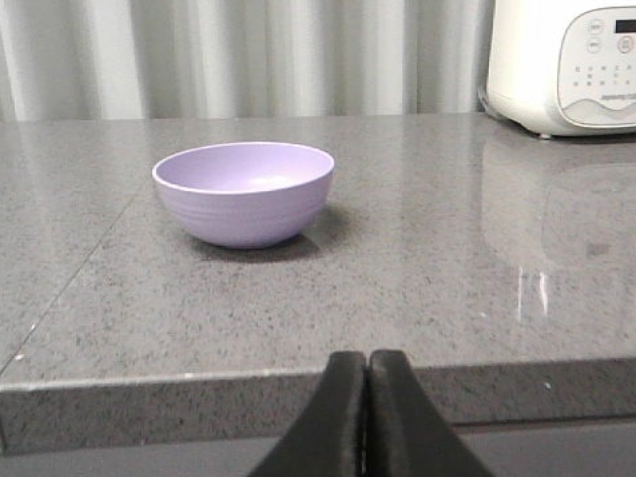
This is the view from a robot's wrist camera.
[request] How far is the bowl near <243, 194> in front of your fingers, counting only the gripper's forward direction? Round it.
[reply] 0.32 m
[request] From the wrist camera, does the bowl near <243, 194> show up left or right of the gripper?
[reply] left
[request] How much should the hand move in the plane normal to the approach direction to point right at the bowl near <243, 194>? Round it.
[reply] left 0.08 m and down 0.06 m
